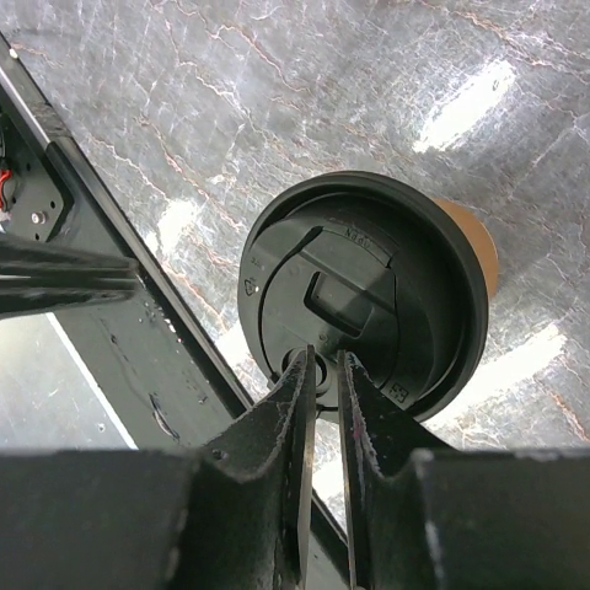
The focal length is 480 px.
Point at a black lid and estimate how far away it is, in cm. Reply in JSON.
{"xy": [355, 264], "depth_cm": 14.0}
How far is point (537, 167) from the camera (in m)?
0.208
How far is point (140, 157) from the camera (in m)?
0.331
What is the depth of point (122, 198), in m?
0.349
